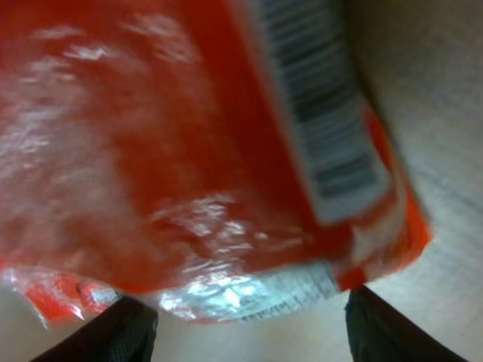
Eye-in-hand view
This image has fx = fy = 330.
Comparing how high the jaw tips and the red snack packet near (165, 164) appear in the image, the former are lower.
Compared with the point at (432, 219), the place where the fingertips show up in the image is lower.
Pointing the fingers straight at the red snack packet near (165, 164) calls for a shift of 2.1 cm to the left and 4.1 cm up.
